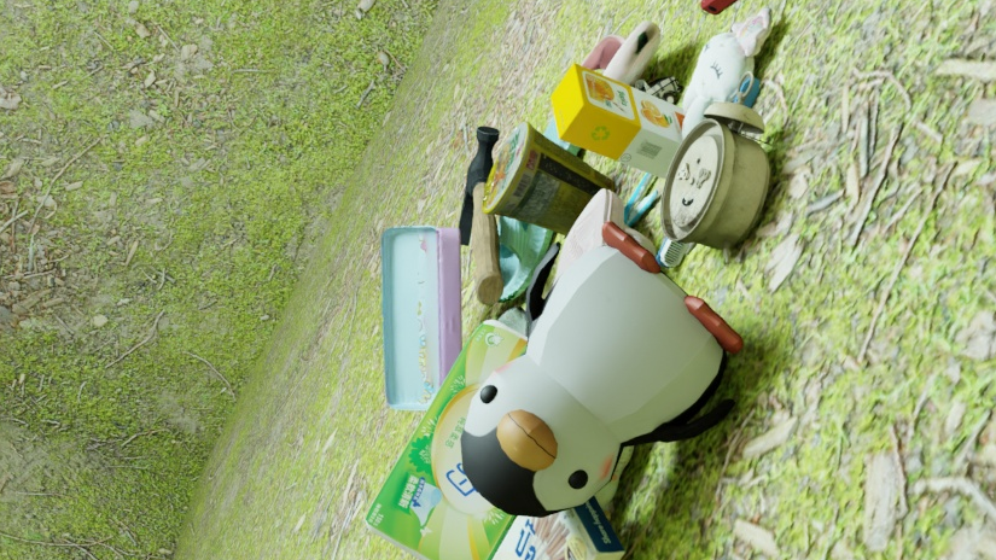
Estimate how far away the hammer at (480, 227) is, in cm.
119.0
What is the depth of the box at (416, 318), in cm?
125.0
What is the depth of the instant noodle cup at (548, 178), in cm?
109.4
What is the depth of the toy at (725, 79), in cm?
91.8
